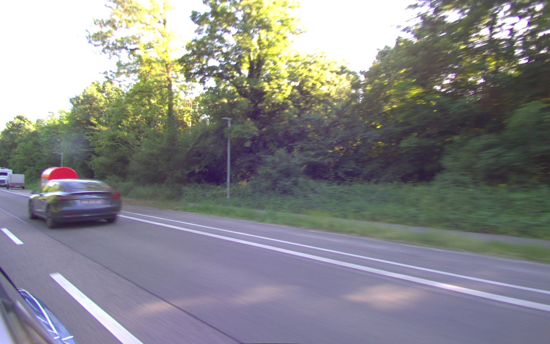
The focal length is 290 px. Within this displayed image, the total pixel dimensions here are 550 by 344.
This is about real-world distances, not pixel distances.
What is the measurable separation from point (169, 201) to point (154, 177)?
1271 mm

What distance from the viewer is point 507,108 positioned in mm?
12903

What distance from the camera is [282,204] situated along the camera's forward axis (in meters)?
14.7

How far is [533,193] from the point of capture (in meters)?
9.63

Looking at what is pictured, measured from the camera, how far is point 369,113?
19453 millimetres

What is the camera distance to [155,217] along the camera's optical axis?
11447mm

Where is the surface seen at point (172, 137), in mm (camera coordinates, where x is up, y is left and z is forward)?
(2548, 7719, 22365)

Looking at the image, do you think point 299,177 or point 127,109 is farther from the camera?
point 127,109

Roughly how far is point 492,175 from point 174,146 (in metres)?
20.6

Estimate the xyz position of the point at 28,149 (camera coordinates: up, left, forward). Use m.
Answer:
(4.41, 50.16, 59.25)

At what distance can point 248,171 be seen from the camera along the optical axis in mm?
21328

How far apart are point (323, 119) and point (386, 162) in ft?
15.8

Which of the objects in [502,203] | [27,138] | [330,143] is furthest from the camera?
[27,138]

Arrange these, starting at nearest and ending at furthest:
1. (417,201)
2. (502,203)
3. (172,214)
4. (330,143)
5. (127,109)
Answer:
1. (502,203)
2. (417,201)
3. (172,214)
4. (330,143)
5. (127,109)

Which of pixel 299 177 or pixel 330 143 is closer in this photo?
pixel 299 177

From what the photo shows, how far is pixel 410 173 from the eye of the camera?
16.1m

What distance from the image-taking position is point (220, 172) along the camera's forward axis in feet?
80.3

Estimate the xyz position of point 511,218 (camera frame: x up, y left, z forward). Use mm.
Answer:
(-1422, -7408, 8807)

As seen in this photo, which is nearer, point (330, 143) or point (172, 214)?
point (172, 214)

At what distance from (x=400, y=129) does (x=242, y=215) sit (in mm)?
9971

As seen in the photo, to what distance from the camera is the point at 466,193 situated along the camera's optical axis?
1057cm

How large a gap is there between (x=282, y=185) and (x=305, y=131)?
7096mm

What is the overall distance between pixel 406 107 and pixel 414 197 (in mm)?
5812
